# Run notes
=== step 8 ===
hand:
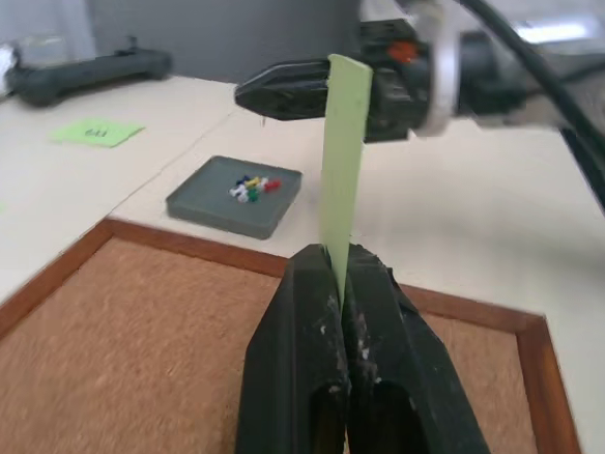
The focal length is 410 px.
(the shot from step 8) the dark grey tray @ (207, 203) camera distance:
334 mm
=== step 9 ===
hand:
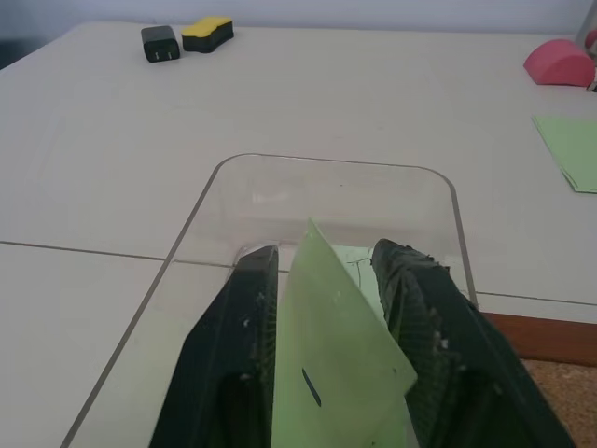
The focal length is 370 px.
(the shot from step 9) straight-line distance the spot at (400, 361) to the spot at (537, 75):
426 mm
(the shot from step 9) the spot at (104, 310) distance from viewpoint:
182 mm
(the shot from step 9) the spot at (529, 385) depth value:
62 mm
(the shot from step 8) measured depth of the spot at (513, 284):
269 mm
